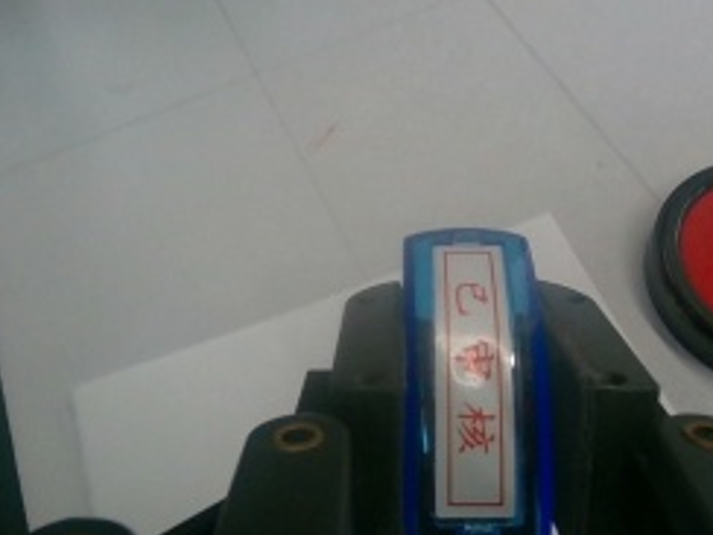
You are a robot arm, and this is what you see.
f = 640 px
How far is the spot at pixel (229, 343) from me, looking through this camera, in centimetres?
18.6cm
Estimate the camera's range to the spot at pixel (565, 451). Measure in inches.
3.0in
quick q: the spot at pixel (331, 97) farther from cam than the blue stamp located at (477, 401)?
Yes
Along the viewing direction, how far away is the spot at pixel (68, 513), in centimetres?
16.8cm
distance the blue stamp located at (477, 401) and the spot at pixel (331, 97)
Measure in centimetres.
16.8cm
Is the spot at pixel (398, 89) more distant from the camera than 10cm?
Yes
